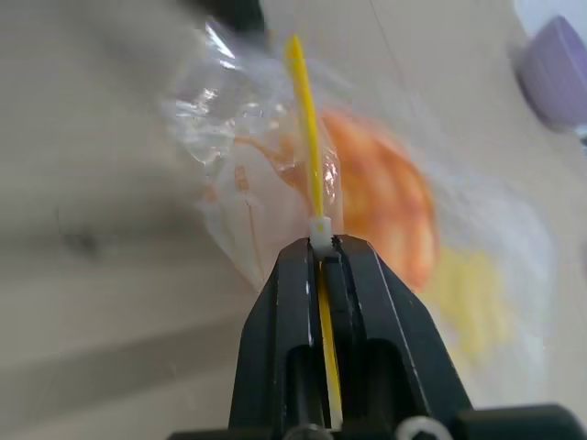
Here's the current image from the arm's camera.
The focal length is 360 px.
Of the pair the spot at column 362, row 254 and the spot at column 310, row 235, the one farther out is the spot at column 310, row 235.
In the depth comparison of the spot at column 411, row 244 and the spot at column 295, row 51, the closer one is the spot at column 295, row 51.
From where the picture was taken, the spot at column 377, row 260 is about 3.0 inches away.
Seen from the camera, the spot at column 306, row 269 lies at a depth of 3.2 inches.
The straight-line distance between the spot at column 295, row 51 and the spot at column 306, row 269 is 2.4 inches.
The 3D distance between the spot at column 411, row 244 and the spot at column 377, row 260 comes to 2.2 inches.
